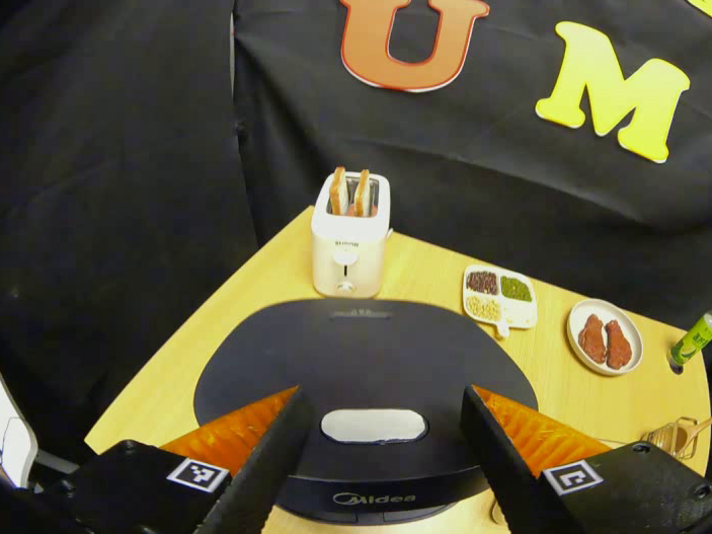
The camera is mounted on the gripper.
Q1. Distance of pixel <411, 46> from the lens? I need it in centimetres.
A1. 50.8 cm or so.

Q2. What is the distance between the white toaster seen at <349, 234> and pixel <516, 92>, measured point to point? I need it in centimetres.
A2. I'd say 47.9 cm.

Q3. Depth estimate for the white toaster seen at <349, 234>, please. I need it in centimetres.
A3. Approximately 43.3 cm.

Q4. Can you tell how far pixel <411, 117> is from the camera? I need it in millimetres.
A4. Roughly 612 mm.

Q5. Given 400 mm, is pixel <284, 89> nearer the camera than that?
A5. no

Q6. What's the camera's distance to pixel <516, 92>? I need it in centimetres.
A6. Pixel <516, 92> sits about 50.2 cm away.

